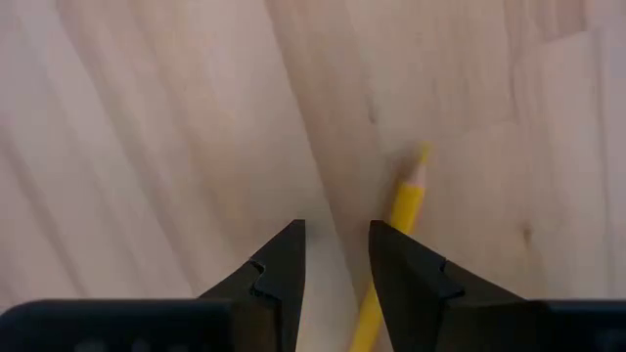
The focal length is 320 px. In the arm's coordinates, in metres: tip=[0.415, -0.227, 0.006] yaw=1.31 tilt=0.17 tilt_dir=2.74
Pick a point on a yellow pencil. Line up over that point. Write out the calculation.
Yellow pencil: pixel (400, 220)
Where the gripper would land: (340, 228)
Offset right in the picture: about 0.020 m
Offset up in the picture: about 0.004 m
Picture right, in the arm's axes = (cos(yaw), sin(yaw)) = (cos(1.31), sin(1.31)) = (0.258, 0.966)
Picture up, in the arm's axes = (-sin(yaw), cos(yaw)) = (-0.966, 0.258)
Move = offset right * picture right + offset up * picture up = 0.020 * (0.258, 0.966) + 0.004 * (-0.966, 0.258) = (0.001, 0.020) m
Goal = tip + move = (0.415, -0.227) + (0.001, 0.020) = (0.416, -0.207) m
Distance to move = sqrt(0.001^2 + 0.020^2) = 0.02002 m
Lined up already (within 0.02 m)? 0.02002 >= 0.02, so no
